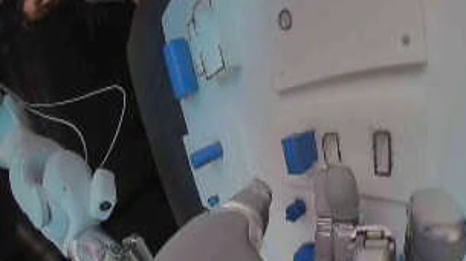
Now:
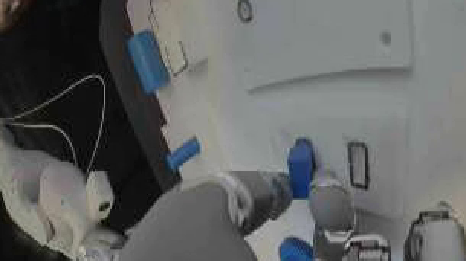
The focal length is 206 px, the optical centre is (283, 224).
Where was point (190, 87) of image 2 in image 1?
[220, 91]
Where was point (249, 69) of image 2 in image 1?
[283, 70]
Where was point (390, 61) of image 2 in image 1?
[408, 58]
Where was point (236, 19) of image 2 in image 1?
[275, 27]
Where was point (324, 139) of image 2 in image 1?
[345, 134]
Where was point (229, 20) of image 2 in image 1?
[269, 29]
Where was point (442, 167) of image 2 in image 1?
[454, 150]
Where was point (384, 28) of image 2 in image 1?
[404, 32]
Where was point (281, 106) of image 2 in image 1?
[310, 105]
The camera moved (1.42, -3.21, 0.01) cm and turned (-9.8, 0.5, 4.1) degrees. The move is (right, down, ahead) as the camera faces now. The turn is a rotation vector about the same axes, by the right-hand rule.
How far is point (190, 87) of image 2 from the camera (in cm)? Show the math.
Same point in image 1: (220, 91)
Lens distortion: too large to triangulate
Estimated depth: about 18.7 cm
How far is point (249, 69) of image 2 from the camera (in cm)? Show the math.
Same point in image 1: (283, 70)
Lens distortion: too large to triangulate
Estimated depth: about 12.1 cm
